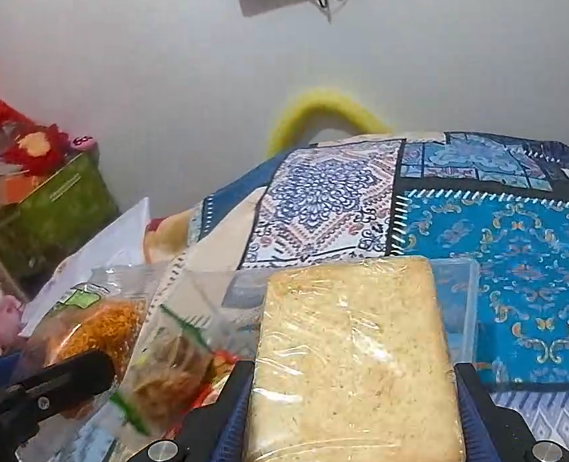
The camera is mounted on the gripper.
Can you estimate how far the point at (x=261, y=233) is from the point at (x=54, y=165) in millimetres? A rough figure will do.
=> 1361
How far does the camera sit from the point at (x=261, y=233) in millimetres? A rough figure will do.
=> 484
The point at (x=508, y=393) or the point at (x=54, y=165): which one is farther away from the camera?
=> point at (x=54, y=165)
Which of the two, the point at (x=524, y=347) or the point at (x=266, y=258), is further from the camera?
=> point at (x=266, y=258)
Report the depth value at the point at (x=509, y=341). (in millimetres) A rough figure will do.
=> 254
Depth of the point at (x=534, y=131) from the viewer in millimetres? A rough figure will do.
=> 1118
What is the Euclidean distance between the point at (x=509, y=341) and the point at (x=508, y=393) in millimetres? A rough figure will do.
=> 42
